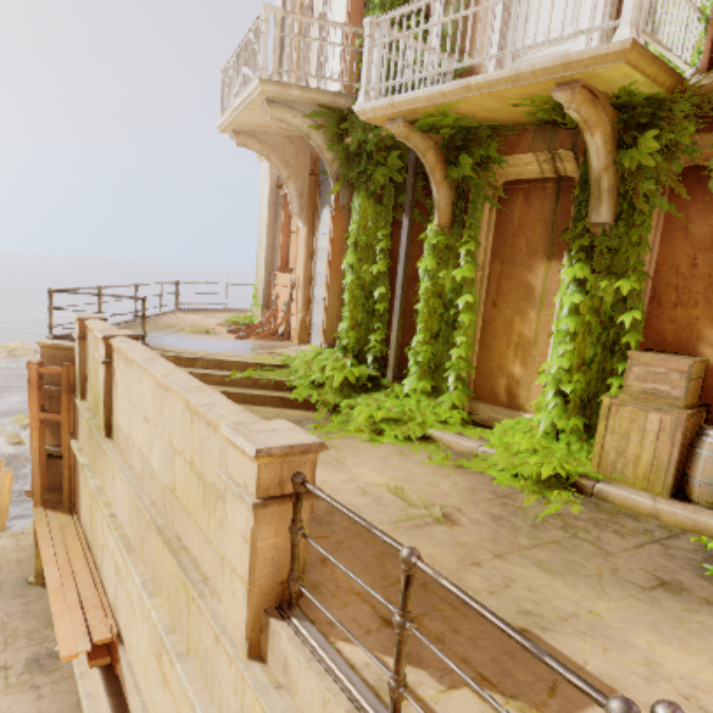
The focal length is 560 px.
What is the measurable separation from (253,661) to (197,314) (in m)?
15.6

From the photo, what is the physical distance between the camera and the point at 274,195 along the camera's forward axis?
583 inches

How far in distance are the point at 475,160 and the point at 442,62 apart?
74.9 inches

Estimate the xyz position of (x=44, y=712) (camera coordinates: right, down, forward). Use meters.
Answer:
(-4.74, 5.40, 7.82)

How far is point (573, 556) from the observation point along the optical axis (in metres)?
5.16

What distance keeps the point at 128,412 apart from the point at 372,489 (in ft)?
10.9

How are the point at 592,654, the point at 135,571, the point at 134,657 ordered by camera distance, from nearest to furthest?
the point at 592,654
the point at 135,571
the point at 134,657

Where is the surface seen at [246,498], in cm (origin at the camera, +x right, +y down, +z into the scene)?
(-74, 94, 359)

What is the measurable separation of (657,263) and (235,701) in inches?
262

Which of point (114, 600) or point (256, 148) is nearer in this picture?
point (114, 600)

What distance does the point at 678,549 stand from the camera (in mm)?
5555

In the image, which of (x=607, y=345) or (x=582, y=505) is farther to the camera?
(x=607, y=345)

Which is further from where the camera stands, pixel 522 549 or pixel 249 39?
pixel 249 39

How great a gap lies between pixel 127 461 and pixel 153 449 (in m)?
1.36

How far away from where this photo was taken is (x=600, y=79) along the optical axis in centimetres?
611

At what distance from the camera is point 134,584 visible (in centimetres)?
598

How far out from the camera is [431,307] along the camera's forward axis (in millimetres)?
9074

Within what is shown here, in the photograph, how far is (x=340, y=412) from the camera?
369 inches

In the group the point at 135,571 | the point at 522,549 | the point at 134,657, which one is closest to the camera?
the point at 522,549

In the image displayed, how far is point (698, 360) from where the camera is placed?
6637mm

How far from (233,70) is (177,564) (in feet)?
32.3

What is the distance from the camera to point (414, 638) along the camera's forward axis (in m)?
3.70

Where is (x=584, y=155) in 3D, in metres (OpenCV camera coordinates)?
(2.76, -2.48, 7.42)
